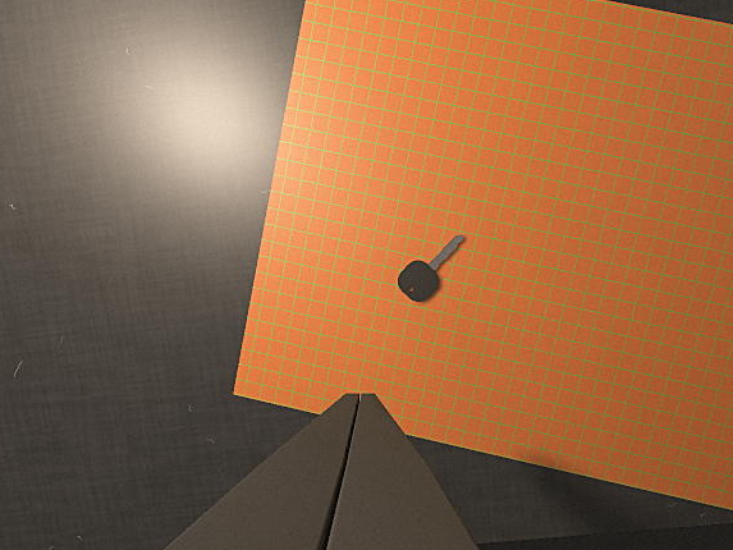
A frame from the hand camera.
Of the point at x=74, y=494 and the point at x=362, y=163, which is a longer way from the camera?

Ranking the point at x=74, y=494 and the point at x=362, y=163 by depth, the farther comes out as the point at x=74, y=494.

Of the point at x=69, y=271 and the point at x=635, y=44, which is a longer way from the camera?

Ranking the point at x=69, y=271 and the point at x=635, y=44 by depth, the farther comes out as the point at x=69, y=271.

Please tell me the depth of the key seen at x=425, y=274 as seen from the camera.

The depth at the key seen at x=425, y=274 is 260 mm.

Camera-to-point at x=179, y=287 range?

The point at x=179, y=287 sits 281 mm from the camera.

What's the camera depth reading for the point at x=656, y=90?

From the lens, the point at x=656, y=90 is about 237 mm away.

Say how far the point at x=635, y=44 is from the point at x=74, y=494.

The distance of the point at x=635, y=44 from the point at x=74, y=494 is about 516 mm.

